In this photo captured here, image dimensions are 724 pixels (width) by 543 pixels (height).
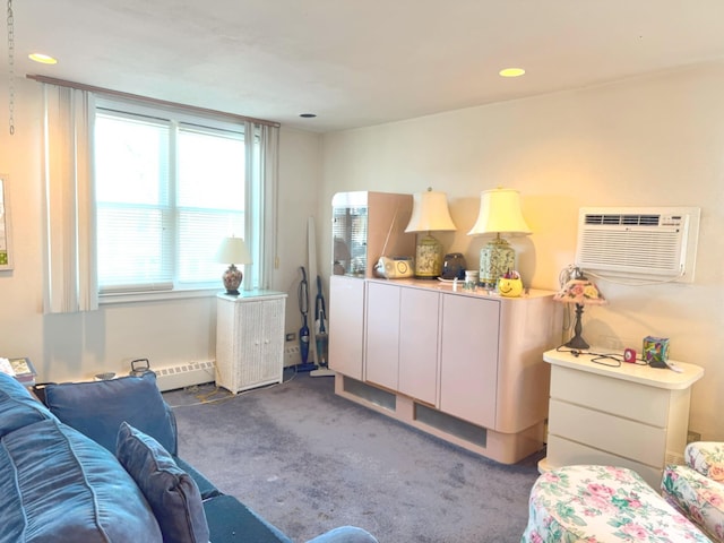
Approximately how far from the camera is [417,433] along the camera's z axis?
3.51 metres

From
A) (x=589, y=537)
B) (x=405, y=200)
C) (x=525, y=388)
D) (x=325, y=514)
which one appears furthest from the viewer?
(x=405, y=200)

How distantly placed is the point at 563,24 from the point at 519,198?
1392 millimetres

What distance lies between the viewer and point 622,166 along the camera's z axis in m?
3.01

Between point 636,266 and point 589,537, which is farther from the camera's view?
point 636,266

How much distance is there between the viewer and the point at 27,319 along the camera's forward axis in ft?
11.7

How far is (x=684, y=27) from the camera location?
2219mm

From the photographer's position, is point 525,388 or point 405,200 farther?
point 405,200

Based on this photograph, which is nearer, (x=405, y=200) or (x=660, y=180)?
(x=660, y=180)

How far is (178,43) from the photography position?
262 cm

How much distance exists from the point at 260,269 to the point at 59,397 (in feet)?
9.30

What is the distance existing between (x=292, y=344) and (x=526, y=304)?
9.12 ft

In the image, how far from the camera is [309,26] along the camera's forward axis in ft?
7.67

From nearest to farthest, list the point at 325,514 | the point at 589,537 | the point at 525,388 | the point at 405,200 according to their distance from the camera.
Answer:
the point at 589,537 → the point at 325,514 → the point at 525,388 → the point at 405,200

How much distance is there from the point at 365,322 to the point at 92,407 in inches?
90.4

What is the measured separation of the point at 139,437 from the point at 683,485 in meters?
1.98

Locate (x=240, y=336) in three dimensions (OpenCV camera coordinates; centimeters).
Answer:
(-105, 56, 420)

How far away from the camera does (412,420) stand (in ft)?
11.9

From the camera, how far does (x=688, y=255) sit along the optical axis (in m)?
2.74

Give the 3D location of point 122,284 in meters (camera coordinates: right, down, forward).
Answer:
(-1.96, 0.11, 4.00)

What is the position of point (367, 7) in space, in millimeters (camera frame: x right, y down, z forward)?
(22, -1137, 2102)

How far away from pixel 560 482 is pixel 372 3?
7.13ft

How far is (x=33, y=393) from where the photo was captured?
221 cm
